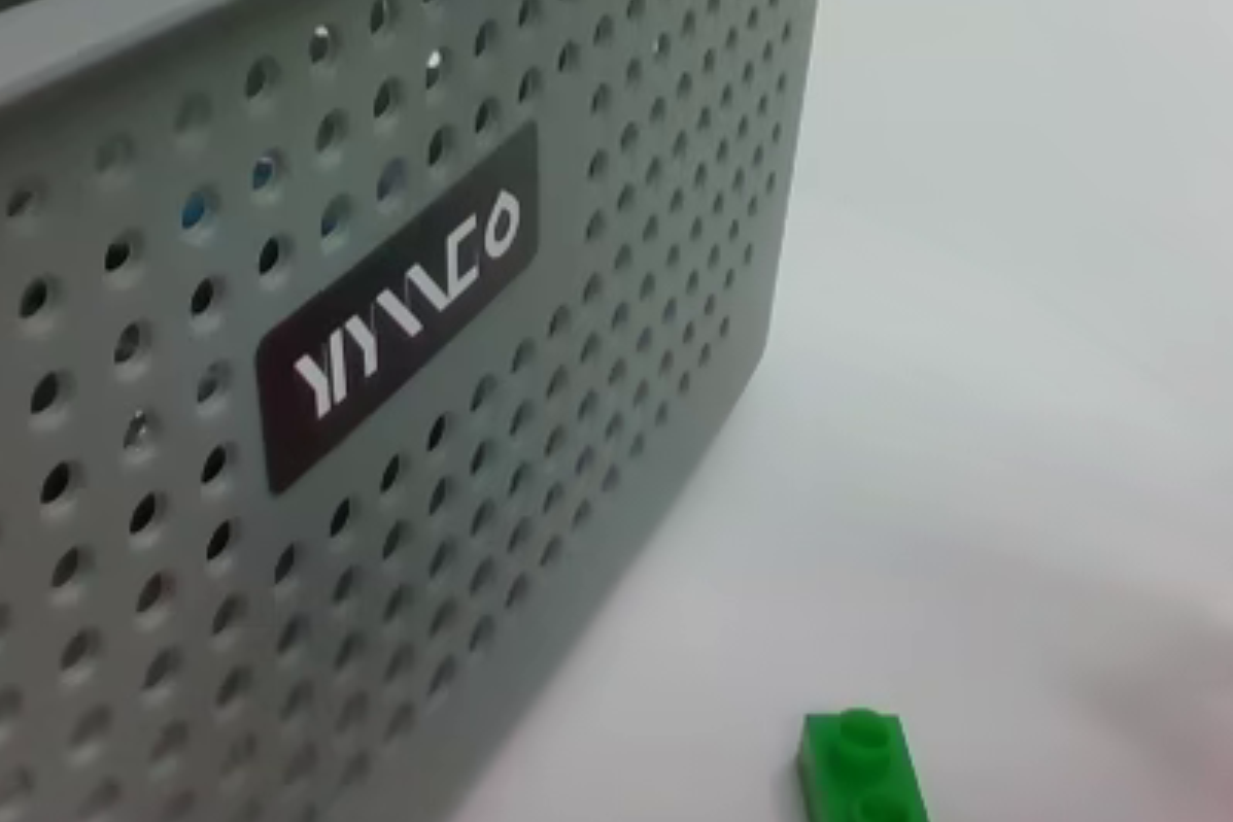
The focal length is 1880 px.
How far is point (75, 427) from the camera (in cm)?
17.4
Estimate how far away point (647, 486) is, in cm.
32.8
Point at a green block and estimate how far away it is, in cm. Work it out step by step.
Location: (860, 789)
Edge pixels: (807, 810), (915, 782)
Size in pixels = √((915 − 807)² + (810 − 782)²) = 112 px
Physical size ≈ 1.7 cm
Depth = focal length × physical size / size in pixels = 1880 × 1.7 / 112 = 28.5 cm
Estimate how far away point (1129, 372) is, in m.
0.408
